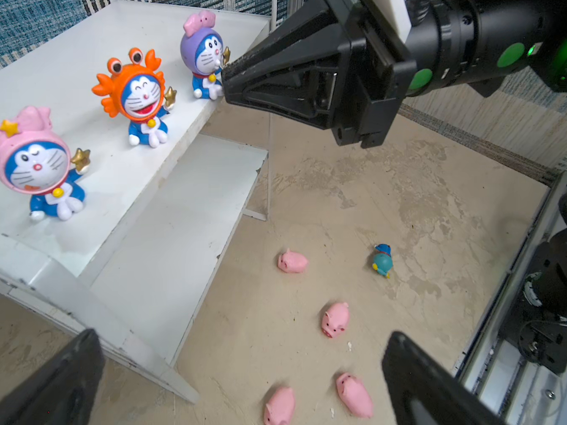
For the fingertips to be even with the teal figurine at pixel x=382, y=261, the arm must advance 290 millimeters.
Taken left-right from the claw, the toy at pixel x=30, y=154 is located 91 millimeters to the left.
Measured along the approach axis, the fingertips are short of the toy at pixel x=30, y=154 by 54 millimeters.
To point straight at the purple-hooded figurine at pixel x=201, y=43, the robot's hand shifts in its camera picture up.
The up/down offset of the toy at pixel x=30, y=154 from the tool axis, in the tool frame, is 44 millimeters up.
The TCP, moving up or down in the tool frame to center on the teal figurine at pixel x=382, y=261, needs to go 218 millimeters down.
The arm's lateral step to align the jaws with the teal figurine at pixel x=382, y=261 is 222 millimeters to the right.
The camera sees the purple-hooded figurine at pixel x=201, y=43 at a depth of 178 millimeters.
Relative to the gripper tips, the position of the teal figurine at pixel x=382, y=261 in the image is higher.
